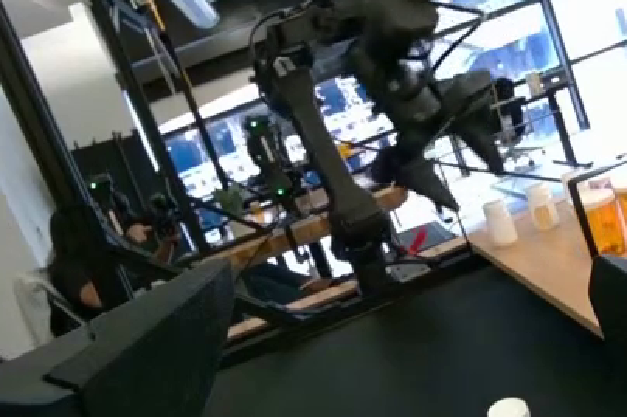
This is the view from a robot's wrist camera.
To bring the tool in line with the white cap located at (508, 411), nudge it right.
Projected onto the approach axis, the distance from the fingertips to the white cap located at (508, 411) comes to 163 mm.
